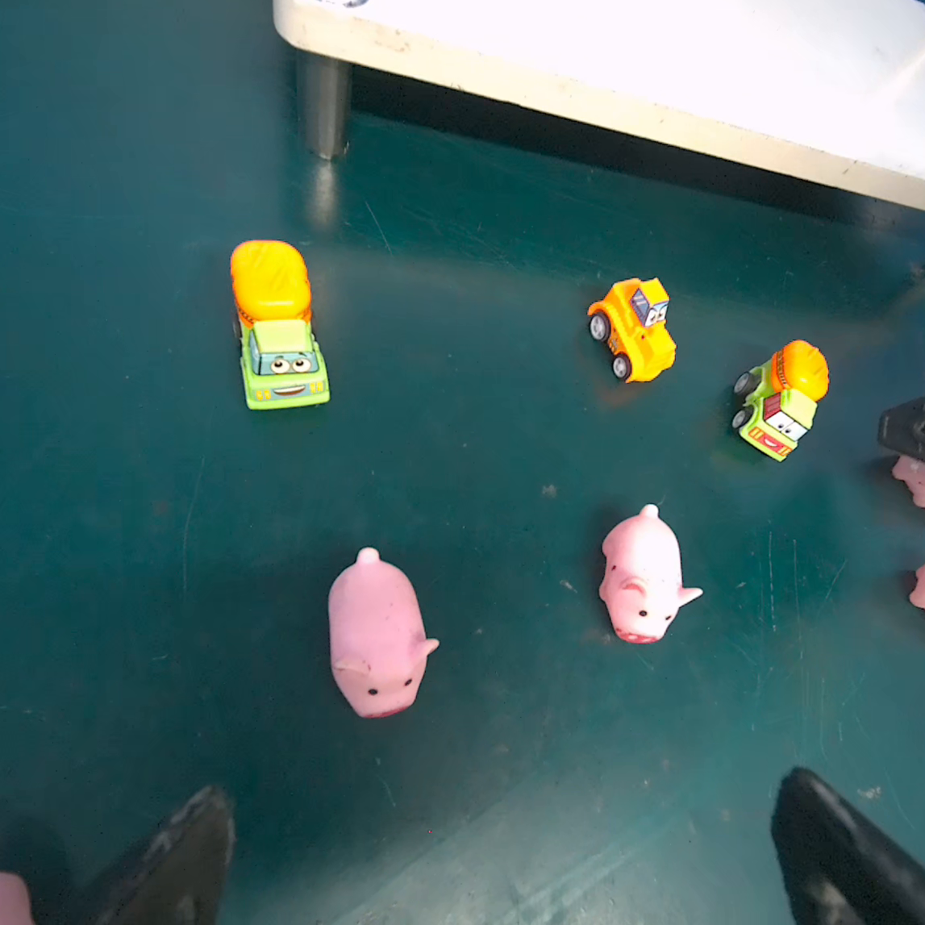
**Would moving the orange vehicle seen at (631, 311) left or right bring it to the horizontal centre of the image?**
left

**Would a person carrying the orange vehicle over to the small pink plastic pig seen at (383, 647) have to move it toward the right or the left side of the photo?**
left

**If the small pink plastic pig were slid to the orange vehicle, which way would it move in the image, down or up?**
up

**Along the camera's depth axis, is the small pink plastic pig farther or closer than the orange vehicle?**
closer

